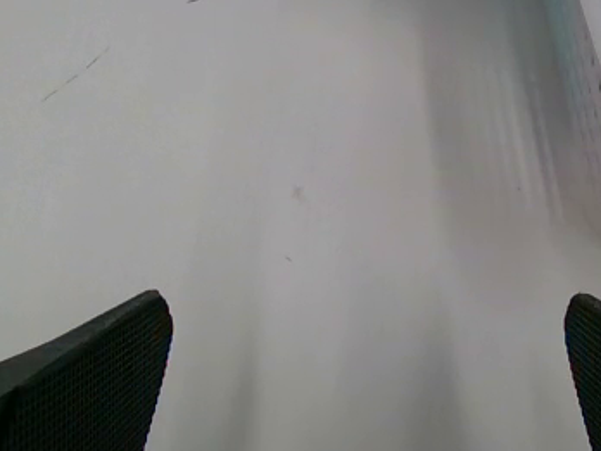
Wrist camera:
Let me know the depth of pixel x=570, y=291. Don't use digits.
Twenty-three centimetres.
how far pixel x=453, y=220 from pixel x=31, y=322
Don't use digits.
Fifteen centimetres.
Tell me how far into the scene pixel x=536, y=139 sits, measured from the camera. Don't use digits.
Twenty-seven centimetres.
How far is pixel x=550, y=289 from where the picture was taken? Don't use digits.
Twenty-four centimetres.
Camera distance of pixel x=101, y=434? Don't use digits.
Twelve centimetres.
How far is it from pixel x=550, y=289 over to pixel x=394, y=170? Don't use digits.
Eight centimetres.
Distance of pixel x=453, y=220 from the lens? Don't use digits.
Twenty-five centimetres.
